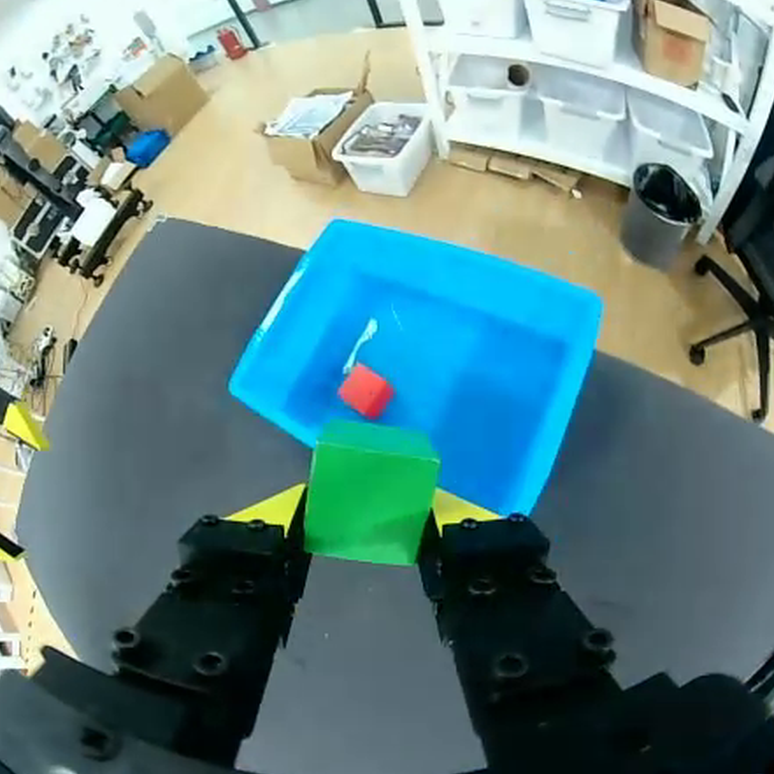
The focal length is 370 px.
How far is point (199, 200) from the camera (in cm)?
173.4
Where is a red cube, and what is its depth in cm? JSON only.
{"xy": [362, 394], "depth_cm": 27.5}
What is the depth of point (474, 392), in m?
0.281
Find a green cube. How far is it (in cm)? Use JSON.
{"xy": [374, 469], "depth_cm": 9.5}
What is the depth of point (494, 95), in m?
0.959
